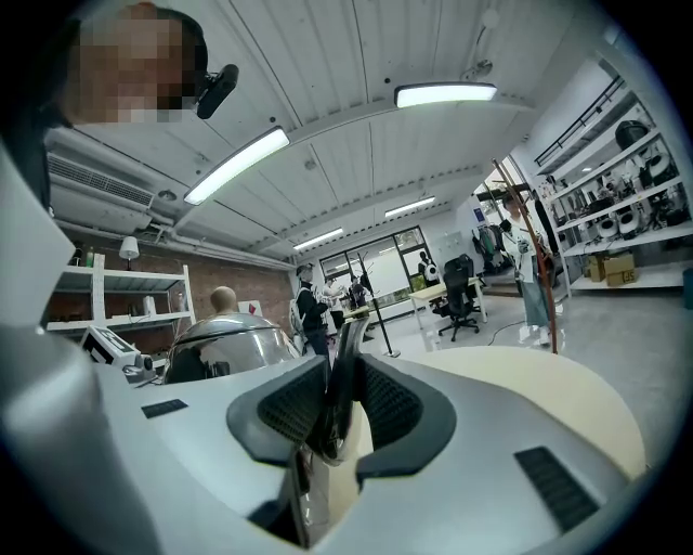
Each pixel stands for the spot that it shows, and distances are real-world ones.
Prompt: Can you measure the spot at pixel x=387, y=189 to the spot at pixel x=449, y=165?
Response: 1.40 meters

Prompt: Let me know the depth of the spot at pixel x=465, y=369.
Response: 0.48 meters

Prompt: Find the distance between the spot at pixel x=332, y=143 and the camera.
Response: 1.70 meters

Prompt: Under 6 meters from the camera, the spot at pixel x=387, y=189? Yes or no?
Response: yes

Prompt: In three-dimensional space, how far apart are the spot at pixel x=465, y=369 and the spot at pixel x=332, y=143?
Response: 2.39 meters

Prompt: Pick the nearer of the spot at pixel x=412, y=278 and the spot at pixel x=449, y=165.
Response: the spot at pixel x=449, y=165

